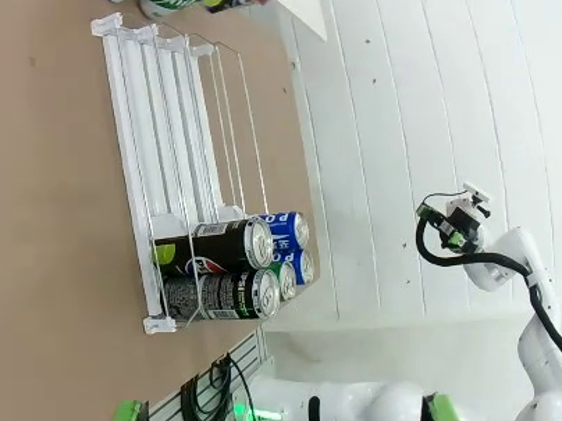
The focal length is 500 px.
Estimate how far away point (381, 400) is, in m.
0.940
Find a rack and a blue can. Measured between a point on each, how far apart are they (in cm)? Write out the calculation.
Rack: pixel (166, 71), depth ~ 66.2 cm
Blue can: pixel (290, 229), depth ~ 67.0 cm
Gap across the image ~ 28.0 cm
Depth gap = 67.0 - 66.2 = 0.8 cm
Total distance = sqrt(gap across the image**2 + depth gap**2) = sqrt(28.0**2 + 0.8**2) = 28.0 cm
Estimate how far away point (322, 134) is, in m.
2.031
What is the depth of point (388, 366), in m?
2.072
